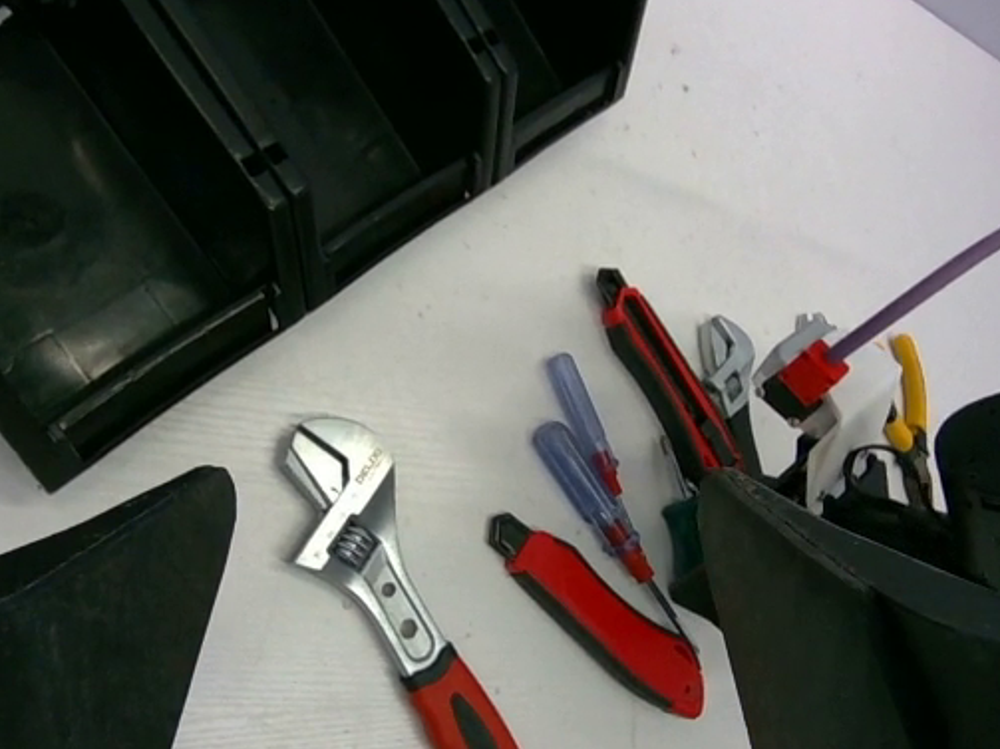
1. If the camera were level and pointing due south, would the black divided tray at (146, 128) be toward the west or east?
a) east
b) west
a)
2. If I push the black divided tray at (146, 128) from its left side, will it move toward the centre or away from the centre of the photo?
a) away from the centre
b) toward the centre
b)
